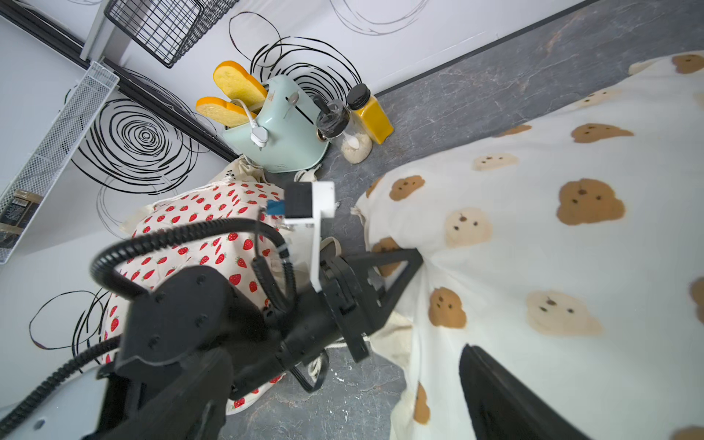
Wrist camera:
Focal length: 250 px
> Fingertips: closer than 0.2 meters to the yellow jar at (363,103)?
no
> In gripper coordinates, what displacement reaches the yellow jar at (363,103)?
right: 0.027 meters, then up: 0.065 meters, then forward: 0.411 meters
